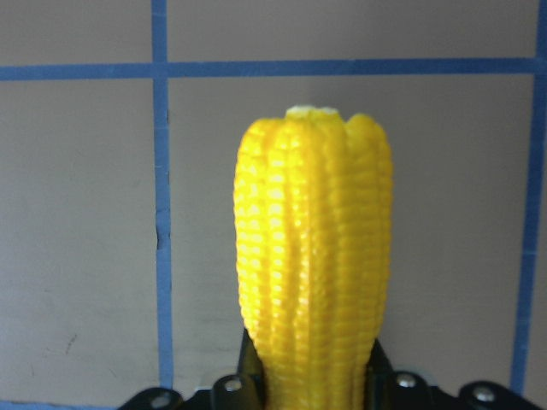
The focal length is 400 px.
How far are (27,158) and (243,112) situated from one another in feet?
0.473

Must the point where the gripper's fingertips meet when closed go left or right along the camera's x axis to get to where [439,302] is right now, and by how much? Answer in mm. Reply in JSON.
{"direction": "right", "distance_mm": 92}

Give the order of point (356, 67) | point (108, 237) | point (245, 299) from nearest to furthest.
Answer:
point (245, 299) < point (356, 67) < point (108, 237)

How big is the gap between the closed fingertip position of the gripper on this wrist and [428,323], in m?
0.127

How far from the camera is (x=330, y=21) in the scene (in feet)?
0.771

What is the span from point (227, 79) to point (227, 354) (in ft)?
0.583

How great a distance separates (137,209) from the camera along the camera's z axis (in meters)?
0.256

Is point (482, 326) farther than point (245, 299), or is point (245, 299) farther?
point (482, 326)

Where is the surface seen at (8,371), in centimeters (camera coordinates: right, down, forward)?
(-18.9, 11.7, 27.5)

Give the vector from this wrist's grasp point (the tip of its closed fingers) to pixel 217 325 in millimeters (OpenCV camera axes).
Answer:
(-51, 22, 101)

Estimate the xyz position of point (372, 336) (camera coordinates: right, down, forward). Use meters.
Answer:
(0.030, 0.041, 0.123)

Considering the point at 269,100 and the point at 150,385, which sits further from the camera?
the point at 150,385

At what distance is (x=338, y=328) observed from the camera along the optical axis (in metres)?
0.115

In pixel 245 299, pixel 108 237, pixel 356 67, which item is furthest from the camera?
pixel 108 237

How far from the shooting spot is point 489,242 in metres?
0.245

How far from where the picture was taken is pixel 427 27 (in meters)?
0.232

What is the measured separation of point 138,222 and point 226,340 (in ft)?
0.318

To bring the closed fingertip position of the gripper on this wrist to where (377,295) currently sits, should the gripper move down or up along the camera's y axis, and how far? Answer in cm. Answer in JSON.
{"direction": "up", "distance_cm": 3.1}

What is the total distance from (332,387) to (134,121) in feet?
0.653

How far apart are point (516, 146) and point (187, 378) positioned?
0.258m

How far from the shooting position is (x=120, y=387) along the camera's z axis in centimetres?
27.1

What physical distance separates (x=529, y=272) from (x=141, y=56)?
0.276 metres

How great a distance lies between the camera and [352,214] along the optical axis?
11.0 cm

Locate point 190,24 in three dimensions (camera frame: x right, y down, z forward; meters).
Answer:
(-0.053, -0.110, 0.240)

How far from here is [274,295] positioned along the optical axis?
0.375 feet

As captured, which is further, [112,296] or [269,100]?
[112,296]

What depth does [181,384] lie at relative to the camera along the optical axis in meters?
0.268
